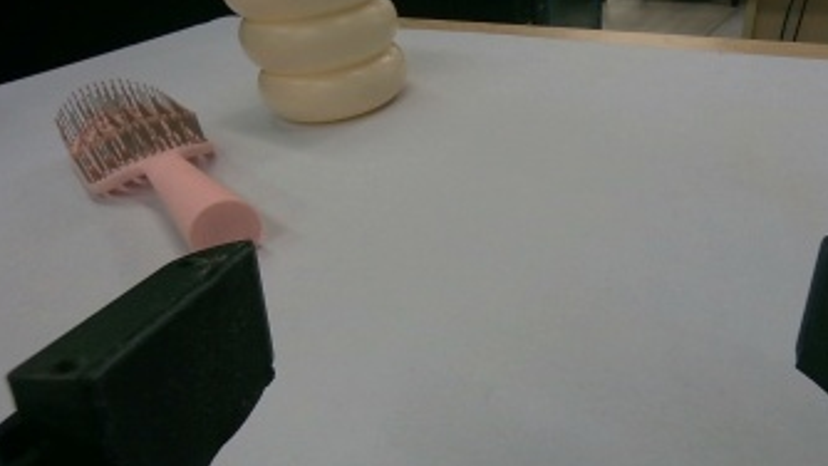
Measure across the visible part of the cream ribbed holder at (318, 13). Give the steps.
Physical size: about 9.6 cm
Edges: (241, 45), (395, 45)
Size in pixels = 395 - 241 = 154 px
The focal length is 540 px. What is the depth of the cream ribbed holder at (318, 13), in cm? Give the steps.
Depth = focal length * physical size / size in pixels = 540 * 9.6 / 154 = 33.7 cm
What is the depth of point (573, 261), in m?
0.22
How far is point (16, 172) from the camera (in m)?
0.35
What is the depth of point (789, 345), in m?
0.17
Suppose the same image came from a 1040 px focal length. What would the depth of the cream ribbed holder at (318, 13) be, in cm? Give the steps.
Depth = focal length * physical size / size in pixels = 1040 * 9.6 / 154 = 64.8 cm
